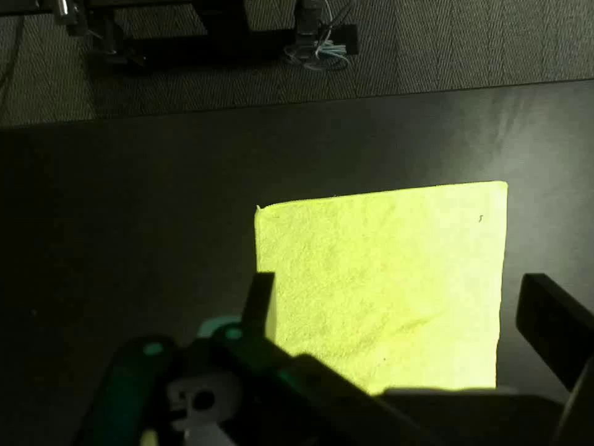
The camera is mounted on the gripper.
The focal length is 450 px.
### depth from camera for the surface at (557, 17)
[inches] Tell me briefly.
The surface at (557, 17) lies at roughly 47 inches from the camera.

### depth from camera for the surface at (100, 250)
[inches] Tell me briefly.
The surface at (100, 250) lies at roughly 22 inches from the camera.

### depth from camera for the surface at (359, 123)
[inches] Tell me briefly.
The surface at (359, 123) lies at roughly 21 inches from the camera.

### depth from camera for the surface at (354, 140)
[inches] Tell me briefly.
The surface at (354, 140) lies at roughly 22 inches from the camera.

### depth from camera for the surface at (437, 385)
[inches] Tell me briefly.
The surface at (437, 385) lies at roughly 24 inches from the camera.

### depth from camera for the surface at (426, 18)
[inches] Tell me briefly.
The surface at (426, 18) lies at roughly 47 inches from the camera.

